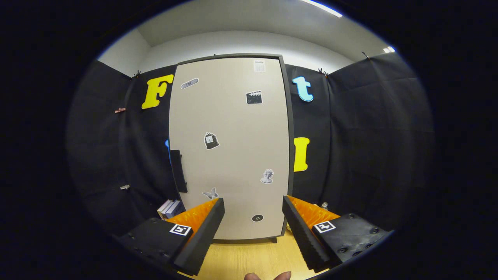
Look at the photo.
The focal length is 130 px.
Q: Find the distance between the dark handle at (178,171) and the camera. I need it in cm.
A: 29.3
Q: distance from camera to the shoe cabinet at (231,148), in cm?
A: 31.0
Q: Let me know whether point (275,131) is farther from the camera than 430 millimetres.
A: no
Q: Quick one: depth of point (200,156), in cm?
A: 30.6
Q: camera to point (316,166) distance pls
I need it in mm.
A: 917
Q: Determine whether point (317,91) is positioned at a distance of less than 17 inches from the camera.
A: no
